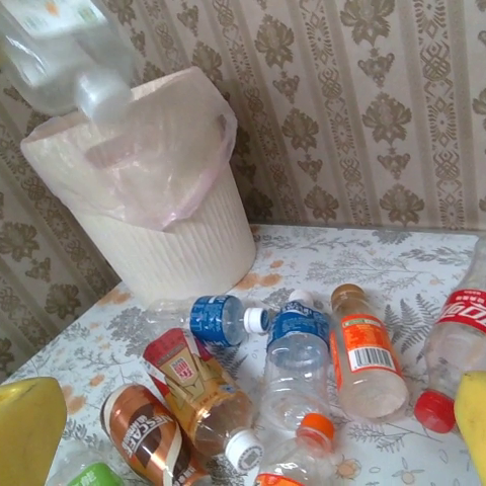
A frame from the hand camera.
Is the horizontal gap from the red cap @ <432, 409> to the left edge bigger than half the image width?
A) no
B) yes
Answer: B
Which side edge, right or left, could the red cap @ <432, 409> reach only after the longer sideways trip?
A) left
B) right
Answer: A
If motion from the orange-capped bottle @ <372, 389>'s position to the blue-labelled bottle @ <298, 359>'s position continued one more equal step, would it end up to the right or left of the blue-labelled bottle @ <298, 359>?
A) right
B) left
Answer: B
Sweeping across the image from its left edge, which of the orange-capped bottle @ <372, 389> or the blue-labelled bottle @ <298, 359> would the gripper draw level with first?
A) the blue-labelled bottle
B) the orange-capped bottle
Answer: A
